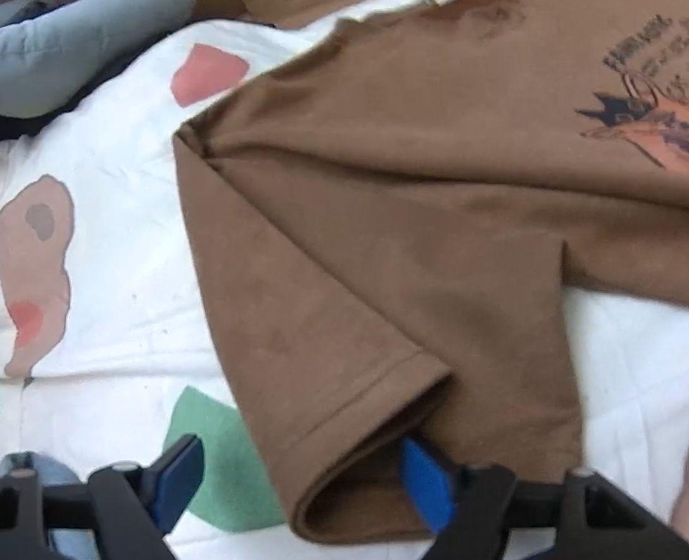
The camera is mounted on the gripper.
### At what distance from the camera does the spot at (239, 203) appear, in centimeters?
20.8

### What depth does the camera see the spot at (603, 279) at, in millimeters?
159

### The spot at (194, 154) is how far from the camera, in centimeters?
23.9

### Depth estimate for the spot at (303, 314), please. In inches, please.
6.6

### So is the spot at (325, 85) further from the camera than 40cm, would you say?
no

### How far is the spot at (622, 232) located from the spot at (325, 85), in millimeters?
204

